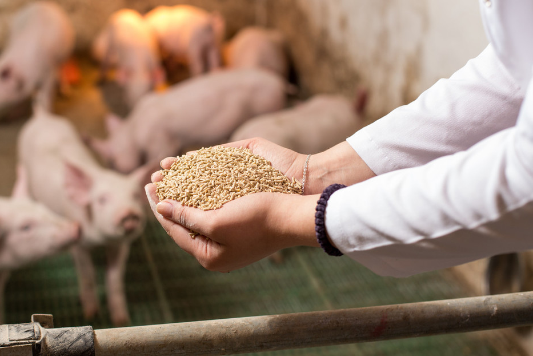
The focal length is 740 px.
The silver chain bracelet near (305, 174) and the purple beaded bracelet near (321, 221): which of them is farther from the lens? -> The silver chain bracelet.
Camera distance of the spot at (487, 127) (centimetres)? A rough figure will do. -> 78 centimetres.
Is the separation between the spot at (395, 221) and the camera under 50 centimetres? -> No.
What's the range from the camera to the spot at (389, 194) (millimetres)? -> 674 millimetres.
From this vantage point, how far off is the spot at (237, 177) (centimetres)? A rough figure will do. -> 81 centimetres.
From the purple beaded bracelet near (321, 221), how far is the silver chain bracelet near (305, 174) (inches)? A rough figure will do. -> 6 inches.
